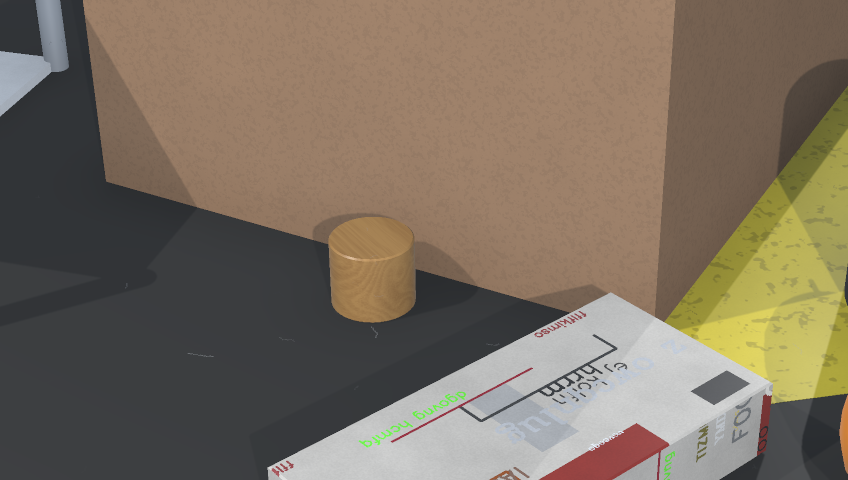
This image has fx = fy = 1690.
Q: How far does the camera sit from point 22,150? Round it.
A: ~0.89 m
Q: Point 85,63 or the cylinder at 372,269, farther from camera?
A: point 85,63
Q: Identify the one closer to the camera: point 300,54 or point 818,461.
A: point 818,461
